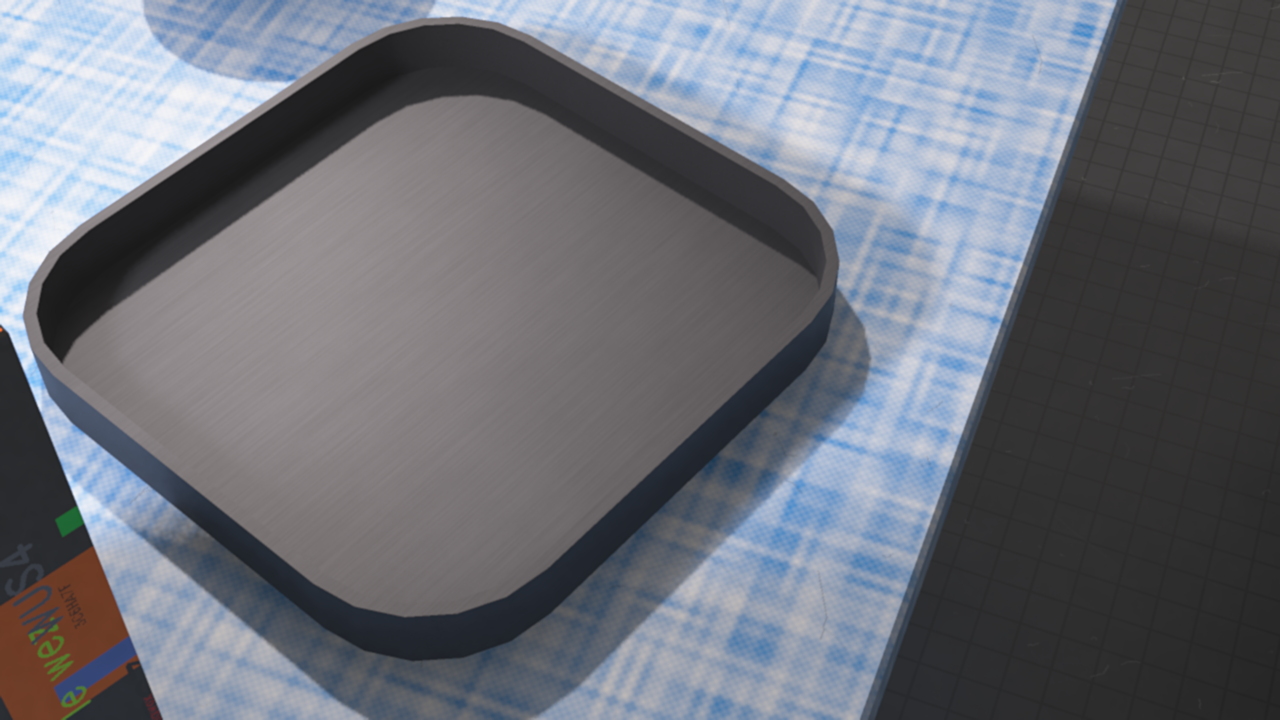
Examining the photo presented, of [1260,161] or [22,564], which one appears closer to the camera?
[22,564]

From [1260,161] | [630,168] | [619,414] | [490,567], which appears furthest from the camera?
[1260,161]

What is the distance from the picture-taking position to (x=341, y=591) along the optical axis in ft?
1.68

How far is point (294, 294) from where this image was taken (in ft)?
2.02

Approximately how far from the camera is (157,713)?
44.3 centimetres

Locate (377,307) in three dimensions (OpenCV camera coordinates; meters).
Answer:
(-0.090, -0.018, 0.611)

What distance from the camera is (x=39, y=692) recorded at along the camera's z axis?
0.41 meters

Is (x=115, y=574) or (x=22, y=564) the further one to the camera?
(x=115, y=574)

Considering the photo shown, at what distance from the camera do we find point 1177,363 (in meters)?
1.40

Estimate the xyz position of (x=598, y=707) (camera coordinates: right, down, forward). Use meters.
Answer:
(-0.012, 0.100, 0.514)

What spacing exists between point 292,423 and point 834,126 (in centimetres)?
23.6

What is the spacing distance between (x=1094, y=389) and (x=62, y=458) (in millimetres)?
968

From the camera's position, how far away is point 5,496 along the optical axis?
36.1 centimetres

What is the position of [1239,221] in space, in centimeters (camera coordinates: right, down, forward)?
(50.1, -11.6, 149.9)

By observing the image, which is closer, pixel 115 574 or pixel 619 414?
pixel 115 574

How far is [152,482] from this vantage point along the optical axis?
56.1 centimetres

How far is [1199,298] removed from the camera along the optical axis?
1.44 m

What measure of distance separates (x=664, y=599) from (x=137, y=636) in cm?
15.6

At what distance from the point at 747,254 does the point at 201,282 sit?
0.19m

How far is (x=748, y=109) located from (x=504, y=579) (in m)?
0.23

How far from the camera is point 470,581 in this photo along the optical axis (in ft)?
1.77

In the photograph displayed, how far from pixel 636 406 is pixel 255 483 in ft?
0.41

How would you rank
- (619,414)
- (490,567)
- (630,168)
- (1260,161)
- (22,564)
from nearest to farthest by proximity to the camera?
(22,564)
(490,567)
(619,414)
(630,168)
(1260,161)
